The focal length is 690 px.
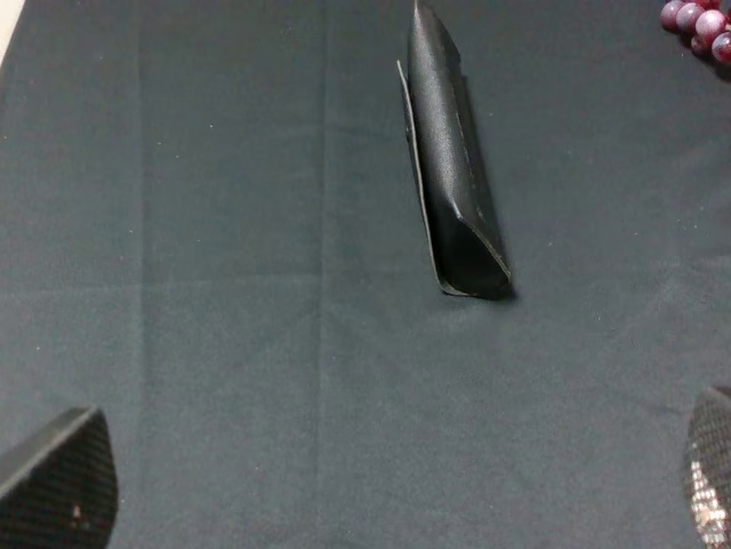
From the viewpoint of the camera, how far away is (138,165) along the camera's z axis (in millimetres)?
447

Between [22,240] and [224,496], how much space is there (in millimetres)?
201

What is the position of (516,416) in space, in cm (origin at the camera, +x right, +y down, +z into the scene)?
(7.9, 7.6, 36.4)

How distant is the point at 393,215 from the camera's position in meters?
0.428

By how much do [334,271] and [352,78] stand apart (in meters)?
0.158

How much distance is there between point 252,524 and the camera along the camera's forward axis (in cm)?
33.7

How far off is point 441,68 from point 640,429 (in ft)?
0.765

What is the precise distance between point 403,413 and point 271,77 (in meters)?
0.259

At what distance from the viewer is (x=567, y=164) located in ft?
1.471

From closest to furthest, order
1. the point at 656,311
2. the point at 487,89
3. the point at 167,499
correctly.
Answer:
1. the point at 167,499
2. the point at 656,311
3. the point at 487,89

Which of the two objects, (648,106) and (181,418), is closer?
(181,418)

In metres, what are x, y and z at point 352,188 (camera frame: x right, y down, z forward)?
(-0.008, -0.053, 0.439)

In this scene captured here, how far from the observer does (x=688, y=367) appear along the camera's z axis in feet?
1.227

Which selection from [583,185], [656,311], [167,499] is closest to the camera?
[167,499]

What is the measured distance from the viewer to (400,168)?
448 mm

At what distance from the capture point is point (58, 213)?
42.8 cm

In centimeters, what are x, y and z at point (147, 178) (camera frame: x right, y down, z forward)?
(-13.7, -5.8, 44.2)

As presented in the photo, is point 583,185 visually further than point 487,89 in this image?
No

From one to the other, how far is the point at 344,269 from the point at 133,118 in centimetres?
18.4

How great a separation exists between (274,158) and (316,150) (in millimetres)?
28

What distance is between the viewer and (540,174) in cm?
44.4

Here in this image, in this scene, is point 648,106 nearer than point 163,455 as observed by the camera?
No

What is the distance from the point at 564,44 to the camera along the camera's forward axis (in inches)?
19.90
